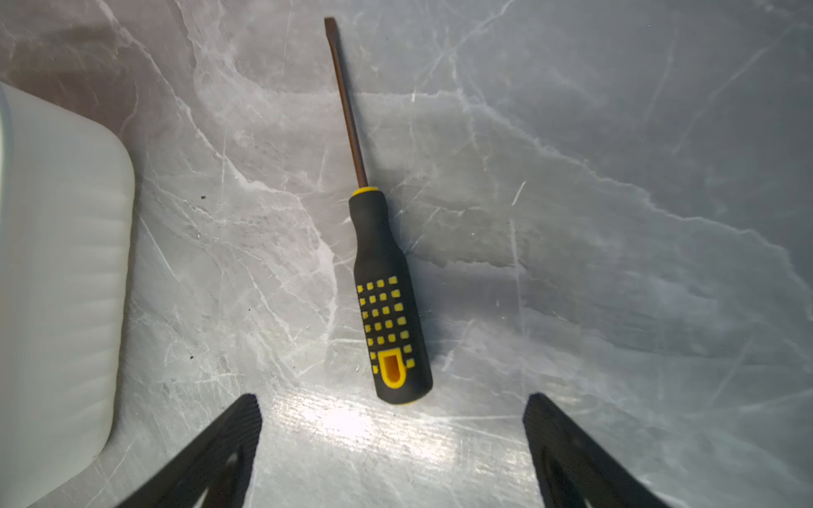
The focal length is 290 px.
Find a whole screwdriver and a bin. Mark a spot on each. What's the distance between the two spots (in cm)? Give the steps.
Whole screwdriver: at (386, 303), depth ≈ 12.7 cm
Bin: at (62, 263), depth ≈ 15.2 cm
Offset in the image plane ≈ 17.5 cm
Depth offset = 15.2 - 12.7 = 2.5 cm
Straight-line distance = √(offset in the image plane² + depth offset²) = √(17.5² + 2.5²) = 17.7 cm
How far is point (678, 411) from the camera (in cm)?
12.0
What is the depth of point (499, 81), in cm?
14.0
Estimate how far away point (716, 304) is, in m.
0.118
